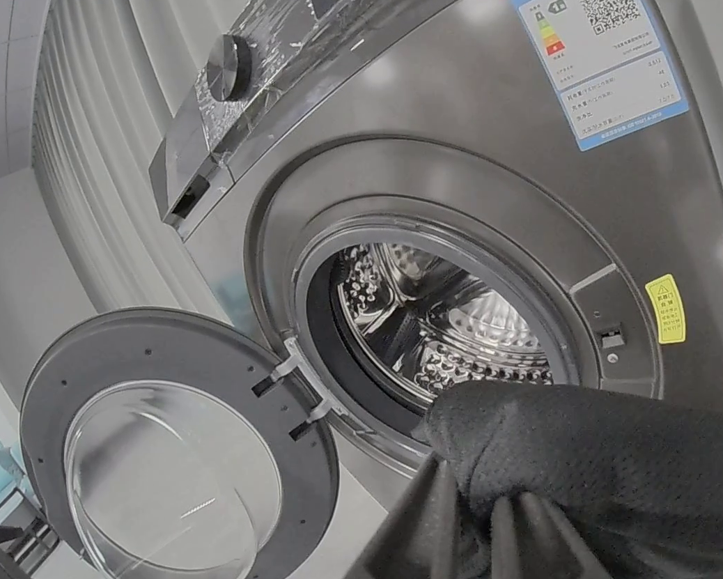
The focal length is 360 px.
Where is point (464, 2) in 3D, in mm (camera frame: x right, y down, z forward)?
(50, -164, 164)

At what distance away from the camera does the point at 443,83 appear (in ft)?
0.650

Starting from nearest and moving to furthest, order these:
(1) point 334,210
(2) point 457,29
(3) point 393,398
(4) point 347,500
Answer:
(2) point 457,29
(1) point 334,210
(3) point 393,398
(4) point 347,500

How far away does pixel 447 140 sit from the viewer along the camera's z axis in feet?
0.711

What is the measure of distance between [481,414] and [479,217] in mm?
188

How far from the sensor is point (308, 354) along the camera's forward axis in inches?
18.67

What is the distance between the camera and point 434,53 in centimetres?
19.1

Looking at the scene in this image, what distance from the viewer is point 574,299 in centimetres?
22.6

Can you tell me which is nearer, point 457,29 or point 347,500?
point 457,29

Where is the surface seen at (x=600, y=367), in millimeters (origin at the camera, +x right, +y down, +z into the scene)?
(183, 66, 240)

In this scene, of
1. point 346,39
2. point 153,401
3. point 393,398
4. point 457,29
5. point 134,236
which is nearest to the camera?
point 457,29

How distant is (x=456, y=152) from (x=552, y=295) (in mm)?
124

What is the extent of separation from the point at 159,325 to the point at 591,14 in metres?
0.506

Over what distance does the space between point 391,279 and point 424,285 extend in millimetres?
74

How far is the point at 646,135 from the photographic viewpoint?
0.468ft

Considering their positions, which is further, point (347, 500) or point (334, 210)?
point (347, 500)

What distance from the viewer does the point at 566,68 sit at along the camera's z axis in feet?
0.498

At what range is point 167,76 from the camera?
1.156m

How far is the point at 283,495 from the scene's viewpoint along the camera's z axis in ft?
1.576

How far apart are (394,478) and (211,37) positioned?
4.074 ft

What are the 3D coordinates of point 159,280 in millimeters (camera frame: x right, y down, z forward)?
(-1104, -34, 1940)

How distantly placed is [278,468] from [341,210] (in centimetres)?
36.1

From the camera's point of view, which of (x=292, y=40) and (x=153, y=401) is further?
(x=153, y=401)
